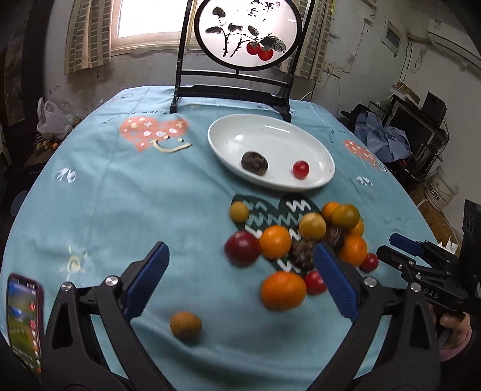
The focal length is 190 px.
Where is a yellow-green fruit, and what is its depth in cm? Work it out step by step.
Position in the image: (239, 213)
Edge pixels: (231, 205), (246, 219)
Span in the image = √((246 - 231)² + (219 - 205)²) = 21 px
Real span ≈ 2.6 cm
Depth = focal length × real span / span in the image = 190 × 2.6 / 21 = 23.5 cm
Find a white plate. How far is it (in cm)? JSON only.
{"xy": [234, 135], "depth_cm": 38.7}
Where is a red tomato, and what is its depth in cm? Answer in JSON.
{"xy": [314, 283], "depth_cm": 17.2}
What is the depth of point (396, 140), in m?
0.924
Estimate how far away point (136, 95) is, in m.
0.507
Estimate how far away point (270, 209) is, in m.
0.266
